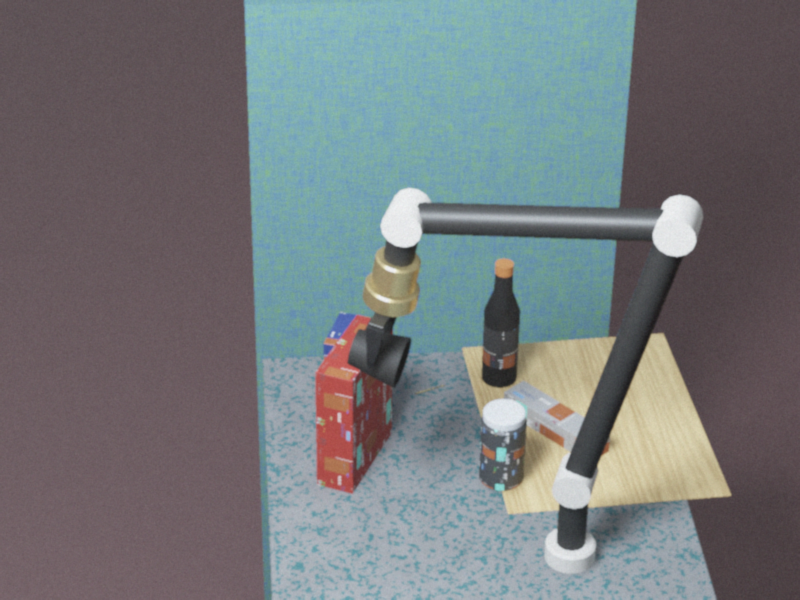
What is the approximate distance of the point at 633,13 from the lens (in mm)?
3625

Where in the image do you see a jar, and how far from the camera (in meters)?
(502, 445), 3.225 meters

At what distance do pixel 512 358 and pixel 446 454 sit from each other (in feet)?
0.738

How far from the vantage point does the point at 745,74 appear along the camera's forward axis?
6.268m

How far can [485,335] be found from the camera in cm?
346.7

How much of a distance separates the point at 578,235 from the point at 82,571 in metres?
1.955

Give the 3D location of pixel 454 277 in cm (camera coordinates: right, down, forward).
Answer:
(10.2, -4.2, 391.0)

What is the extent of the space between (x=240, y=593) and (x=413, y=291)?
157.8cm

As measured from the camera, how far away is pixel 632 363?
290.3 cm

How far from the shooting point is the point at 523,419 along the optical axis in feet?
10.568

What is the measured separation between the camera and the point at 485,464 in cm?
326.3

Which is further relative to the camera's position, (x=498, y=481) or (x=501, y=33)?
(x=501, y=33)

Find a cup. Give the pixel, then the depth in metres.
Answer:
(385, 357), 3.003 metres

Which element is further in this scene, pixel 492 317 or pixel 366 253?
pixel 366 253

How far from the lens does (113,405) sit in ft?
16.013

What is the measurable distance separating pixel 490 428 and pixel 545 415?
18.7 centimetres

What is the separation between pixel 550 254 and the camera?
389.8 cm

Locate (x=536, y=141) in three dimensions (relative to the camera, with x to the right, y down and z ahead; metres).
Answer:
(0.246, -0.286, 3.756)

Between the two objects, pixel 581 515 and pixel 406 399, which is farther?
pixel 406 399
